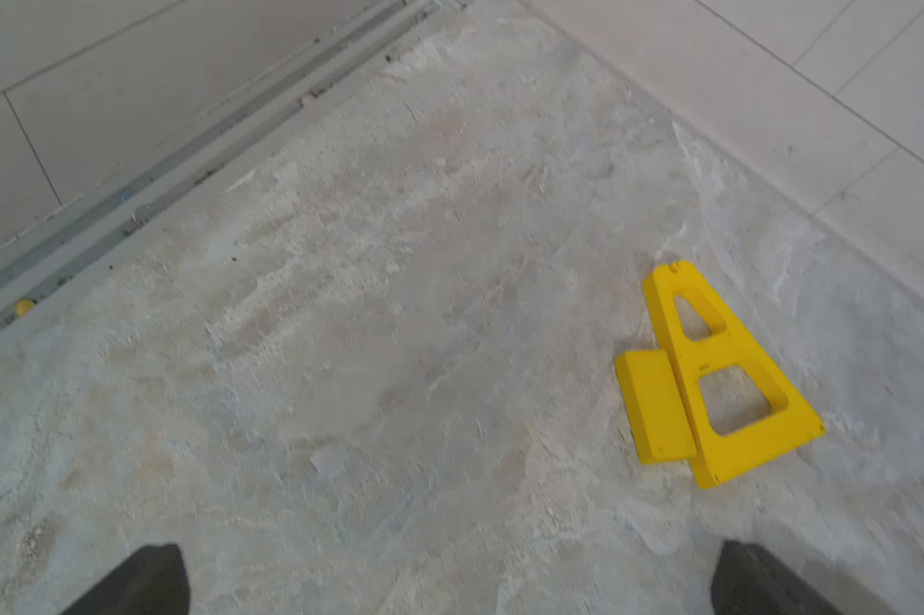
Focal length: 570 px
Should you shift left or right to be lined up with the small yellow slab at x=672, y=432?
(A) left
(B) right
B
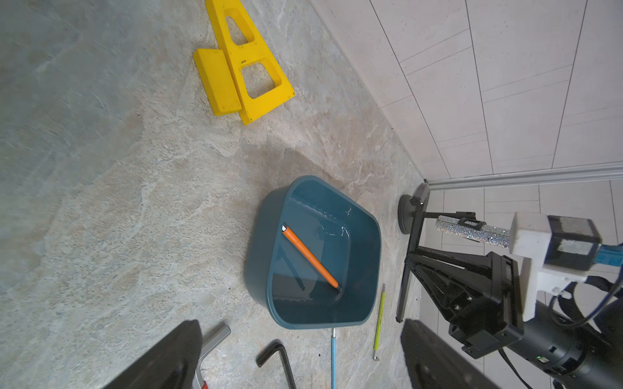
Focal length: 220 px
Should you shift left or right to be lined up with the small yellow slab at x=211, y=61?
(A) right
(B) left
B
